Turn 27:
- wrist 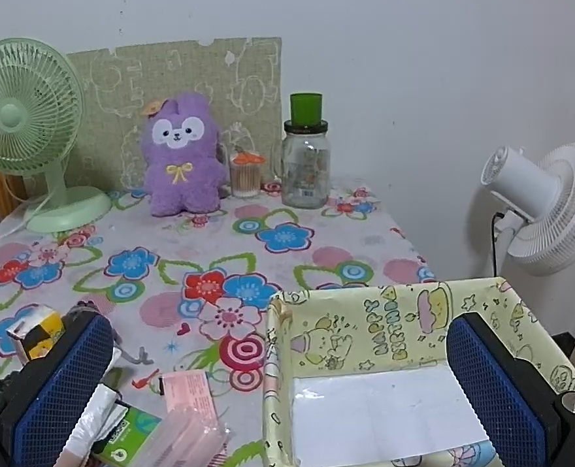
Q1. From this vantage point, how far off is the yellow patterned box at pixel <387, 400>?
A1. ~30.9 centimeters

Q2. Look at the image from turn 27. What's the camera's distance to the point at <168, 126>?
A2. ~65.7 centimeters

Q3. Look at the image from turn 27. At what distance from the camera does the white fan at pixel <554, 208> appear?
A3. ~66.4 centimeters

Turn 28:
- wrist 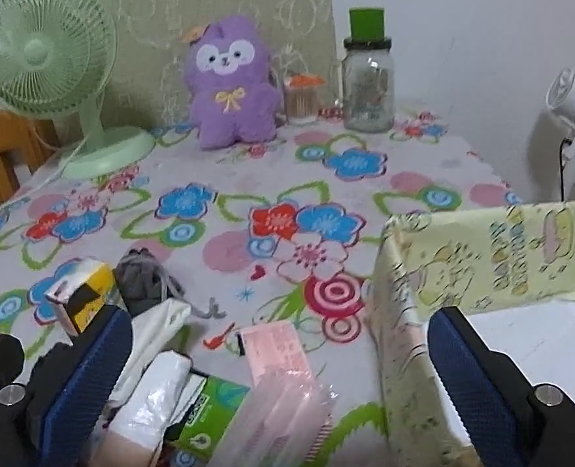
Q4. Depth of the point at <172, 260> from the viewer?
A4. ~38.2 centimeters

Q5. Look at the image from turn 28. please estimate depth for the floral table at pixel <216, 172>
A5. ~53.0 centimeters

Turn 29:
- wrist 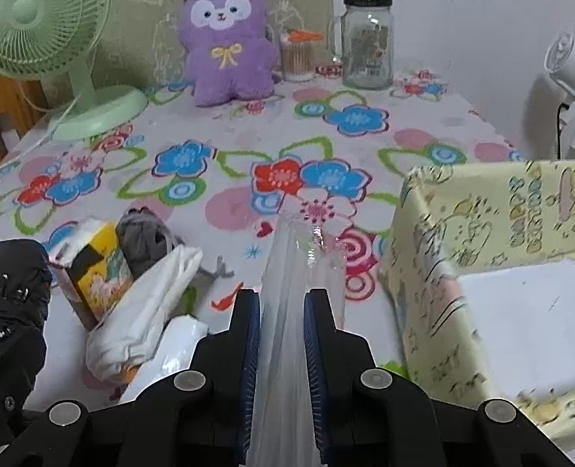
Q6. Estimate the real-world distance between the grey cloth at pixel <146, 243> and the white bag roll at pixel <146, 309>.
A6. ~9.0 centimeters

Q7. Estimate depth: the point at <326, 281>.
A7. ~14.5 centimeters

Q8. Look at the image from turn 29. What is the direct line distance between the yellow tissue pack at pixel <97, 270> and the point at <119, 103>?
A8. ~41.0 centimeters

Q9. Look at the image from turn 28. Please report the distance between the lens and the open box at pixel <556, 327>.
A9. ~25.3 centimeters

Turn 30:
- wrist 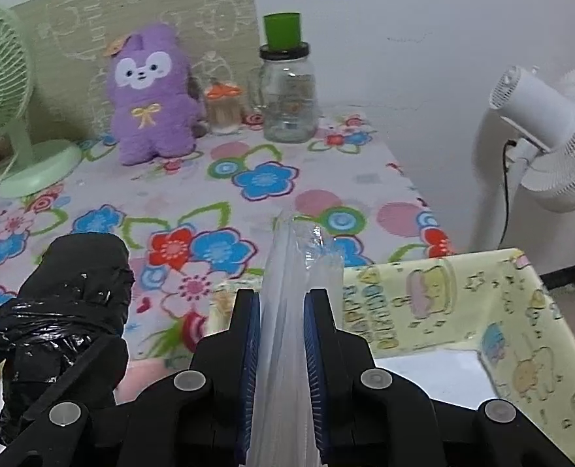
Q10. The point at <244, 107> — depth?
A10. ~67.6 centimeters

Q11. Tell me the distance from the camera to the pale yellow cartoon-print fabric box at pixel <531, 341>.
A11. ~20.5 centimeters

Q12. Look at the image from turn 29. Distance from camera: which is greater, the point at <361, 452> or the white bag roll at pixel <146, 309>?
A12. the white bag roll at pixel <146, 309>

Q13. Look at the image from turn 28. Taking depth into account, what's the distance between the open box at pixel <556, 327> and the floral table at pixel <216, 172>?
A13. ~43.8 centimeters

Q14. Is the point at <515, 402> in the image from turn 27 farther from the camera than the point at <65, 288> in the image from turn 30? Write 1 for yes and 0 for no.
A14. 0

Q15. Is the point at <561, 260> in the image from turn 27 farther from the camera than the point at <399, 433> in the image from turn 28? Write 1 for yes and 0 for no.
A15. 1

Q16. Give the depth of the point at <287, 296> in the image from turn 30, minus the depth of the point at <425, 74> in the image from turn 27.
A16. -60.3 centimeters

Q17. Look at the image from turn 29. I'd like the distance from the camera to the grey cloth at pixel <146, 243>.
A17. ~29.5 centimeters

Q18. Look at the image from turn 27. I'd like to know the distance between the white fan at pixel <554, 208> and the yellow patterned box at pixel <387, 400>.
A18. ~59.4 centimeters

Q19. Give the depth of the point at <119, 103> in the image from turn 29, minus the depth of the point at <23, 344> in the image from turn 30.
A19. 45.0 centimeters

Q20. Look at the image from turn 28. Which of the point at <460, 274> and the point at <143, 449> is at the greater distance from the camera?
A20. the point at <460, 274>

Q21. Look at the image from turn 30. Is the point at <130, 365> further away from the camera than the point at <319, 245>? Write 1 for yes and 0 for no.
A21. 1

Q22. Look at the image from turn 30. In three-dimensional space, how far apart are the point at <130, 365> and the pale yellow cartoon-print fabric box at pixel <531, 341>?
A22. ~29.0 centimeters

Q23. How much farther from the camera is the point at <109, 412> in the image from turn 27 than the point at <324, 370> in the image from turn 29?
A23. 18.0 centimeters

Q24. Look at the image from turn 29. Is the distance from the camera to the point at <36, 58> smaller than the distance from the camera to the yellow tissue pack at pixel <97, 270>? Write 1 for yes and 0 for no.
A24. 0

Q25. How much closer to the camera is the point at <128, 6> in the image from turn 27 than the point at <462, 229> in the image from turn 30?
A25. 31.8 centimeters

